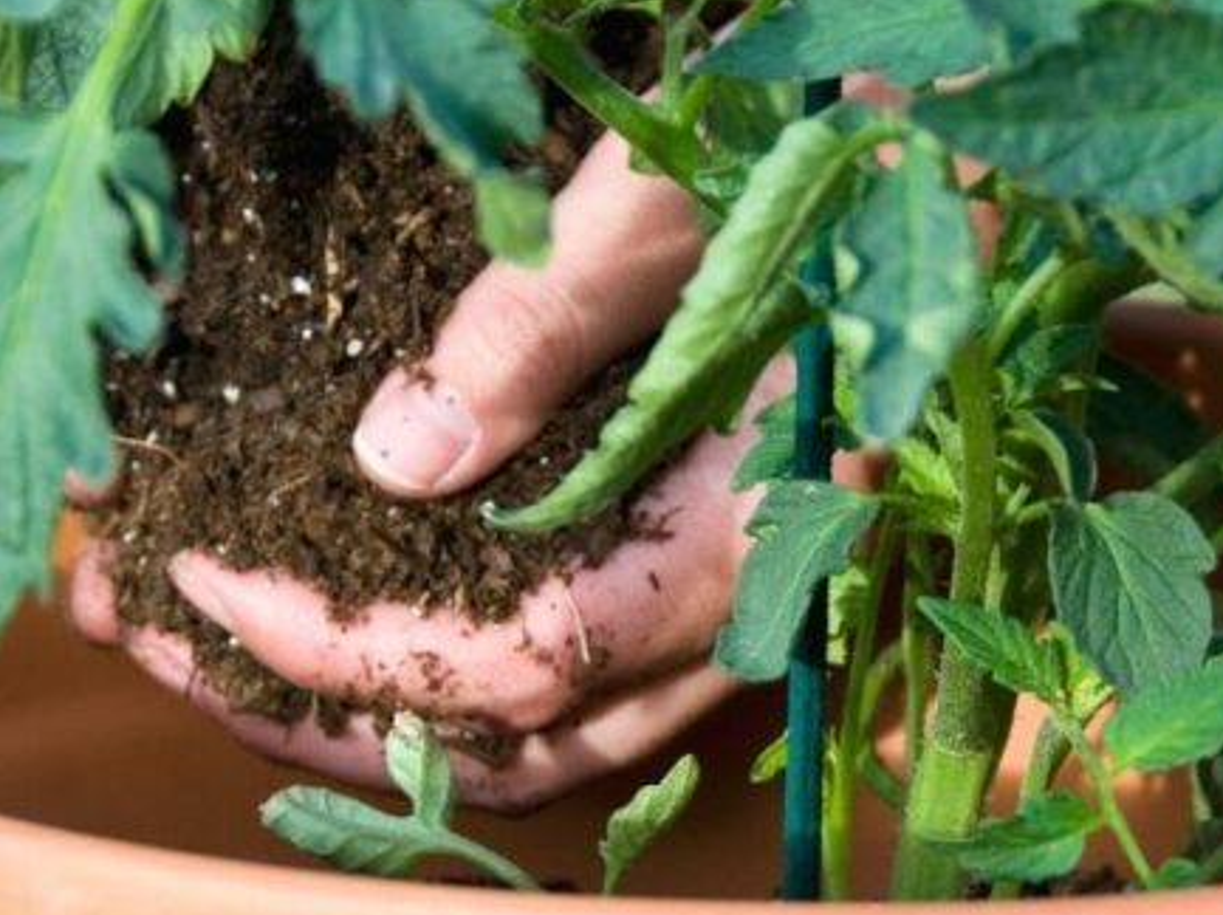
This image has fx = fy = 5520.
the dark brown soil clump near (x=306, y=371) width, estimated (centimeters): 9.5
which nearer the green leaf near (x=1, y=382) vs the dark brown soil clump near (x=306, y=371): green leaf
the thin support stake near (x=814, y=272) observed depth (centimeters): 85.8
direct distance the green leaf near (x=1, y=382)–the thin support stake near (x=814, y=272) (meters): 0.155
